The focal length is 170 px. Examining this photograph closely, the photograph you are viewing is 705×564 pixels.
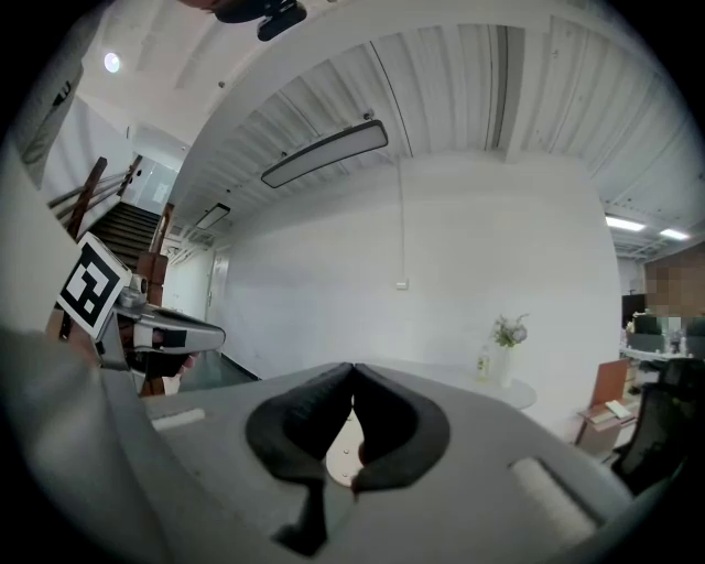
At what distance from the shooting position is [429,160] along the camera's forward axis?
4.253 feet

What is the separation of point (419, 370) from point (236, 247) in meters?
3.331

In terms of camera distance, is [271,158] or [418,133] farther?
[271,158]

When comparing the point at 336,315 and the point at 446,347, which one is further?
the point at 336,315

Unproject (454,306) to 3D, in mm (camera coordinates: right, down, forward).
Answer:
(706, 170, 1064)

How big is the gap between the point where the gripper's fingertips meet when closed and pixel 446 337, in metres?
1.202

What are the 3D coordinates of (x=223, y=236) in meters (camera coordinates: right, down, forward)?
(-2.877, -1.020, 3.030)

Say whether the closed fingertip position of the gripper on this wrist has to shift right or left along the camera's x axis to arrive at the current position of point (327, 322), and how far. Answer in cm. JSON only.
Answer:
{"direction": "left", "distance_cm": 24.0}

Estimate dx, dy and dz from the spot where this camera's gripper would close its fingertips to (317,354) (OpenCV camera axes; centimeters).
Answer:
(-34.4, 63.7, 140.7)

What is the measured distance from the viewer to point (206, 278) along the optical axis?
3313mm

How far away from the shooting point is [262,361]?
187.8cm

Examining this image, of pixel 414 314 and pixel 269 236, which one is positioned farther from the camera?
pixel 269 236

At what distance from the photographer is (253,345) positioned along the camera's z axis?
2.003m

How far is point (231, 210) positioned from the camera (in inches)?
98.81

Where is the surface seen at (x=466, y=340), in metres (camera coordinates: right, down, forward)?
(0.775, 0.403, 0.989)

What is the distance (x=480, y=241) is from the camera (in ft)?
3.378

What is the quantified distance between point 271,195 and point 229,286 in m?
1.743

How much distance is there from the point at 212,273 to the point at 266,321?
2567 mm

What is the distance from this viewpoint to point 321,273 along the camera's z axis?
163.2cm

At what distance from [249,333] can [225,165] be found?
7.314 ft

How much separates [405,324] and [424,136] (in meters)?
1.655

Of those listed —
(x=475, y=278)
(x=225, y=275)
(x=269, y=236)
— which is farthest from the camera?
(x=225, y=275)

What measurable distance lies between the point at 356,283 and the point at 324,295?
353 mm

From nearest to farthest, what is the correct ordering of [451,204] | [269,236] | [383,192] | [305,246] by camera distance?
[451,204] → [383,192] → [305,246] → [269,236]

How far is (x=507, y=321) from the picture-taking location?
26.07 inches

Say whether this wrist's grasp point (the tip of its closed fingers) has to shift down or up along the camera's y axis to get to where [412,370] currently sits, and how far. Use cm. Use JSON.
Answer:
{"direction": "down", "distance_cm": 53.3}

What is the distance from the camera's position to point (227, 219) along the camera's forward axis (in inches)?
111.21
